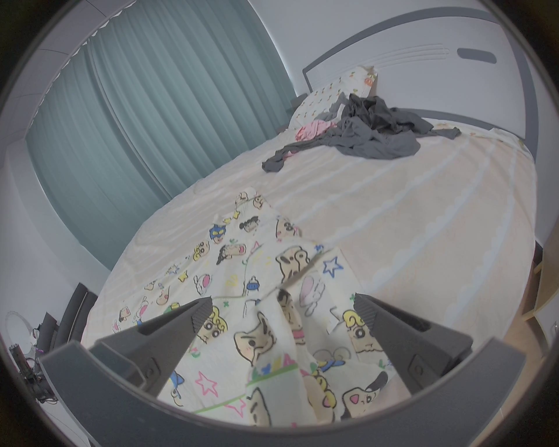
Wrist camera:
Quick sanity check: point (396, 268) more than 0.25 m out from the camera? no
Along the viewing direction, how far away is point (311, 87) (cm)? 97.5 cm
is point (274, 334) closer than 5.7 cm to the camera no
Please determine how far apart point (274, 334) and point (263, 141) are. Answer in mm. 1670 mm
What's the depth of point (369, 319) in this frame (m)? 0.069 m
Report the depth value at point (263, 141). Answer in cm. 146.2 cm
